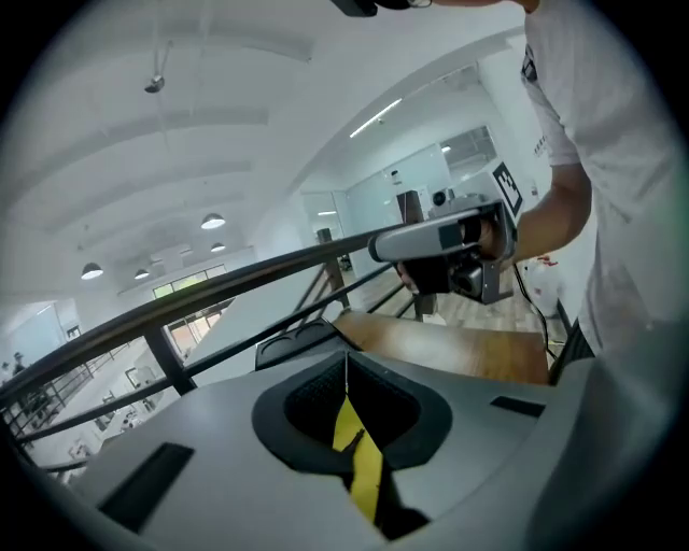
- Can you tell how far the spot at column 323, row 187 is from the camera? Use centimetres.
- 445.9 cm
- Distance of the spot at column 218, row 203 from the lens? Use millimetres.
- 4620 mm
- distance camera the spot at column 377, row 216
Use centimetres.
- 442.8 cm
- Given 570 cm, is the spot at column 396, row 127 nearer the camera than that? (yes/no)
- yes
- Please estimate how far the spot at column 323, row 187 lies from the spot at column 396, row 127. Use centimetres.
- 254.1 cm
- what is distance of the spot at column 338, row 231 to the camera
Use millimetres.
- 4954 mm
